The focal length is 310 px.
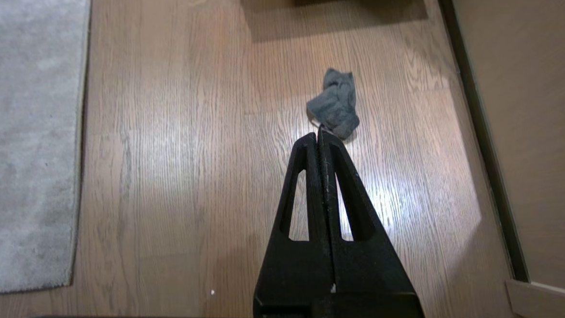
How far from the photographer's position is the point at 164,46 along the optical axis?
789mm

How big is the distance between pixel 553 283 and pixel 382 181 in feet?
1.07

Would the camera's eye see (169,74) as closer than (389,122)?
No

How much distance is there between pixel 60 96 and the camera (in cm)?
77.7

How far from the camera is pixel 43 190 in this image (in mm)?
724

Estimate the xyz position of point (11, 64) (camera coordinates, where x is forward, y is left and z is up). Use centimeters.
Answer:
(81.3, 70.4, 24.4)

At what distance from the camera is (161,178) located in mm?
712

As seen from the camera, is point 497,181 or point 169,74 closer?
point 497,181

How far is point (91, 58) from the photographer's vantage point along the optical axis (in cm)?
80.1

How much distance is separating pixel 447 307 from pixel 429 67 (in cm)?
51.9

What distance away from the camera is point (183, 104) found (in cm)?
74.8

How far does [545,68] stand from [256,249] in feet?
1.96

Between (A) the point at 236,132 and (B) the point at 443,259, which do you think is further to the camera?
(A) the point at 236,132

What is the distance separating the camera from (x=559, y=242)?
0.47 m

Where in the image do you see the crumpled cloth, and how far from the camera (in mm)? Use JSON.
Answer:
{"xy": [336, 103], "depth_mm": 639}

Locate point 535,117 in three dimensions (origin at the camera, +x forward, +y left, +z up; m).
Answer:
(0.490, -0.415, 0.069)

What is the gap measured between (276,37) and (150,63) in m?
0.32

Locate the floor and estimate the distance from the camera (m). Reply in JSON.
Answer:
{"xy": [186, 125], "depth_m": 0.735}

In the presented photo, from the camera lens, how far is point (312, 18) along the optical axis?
765mm
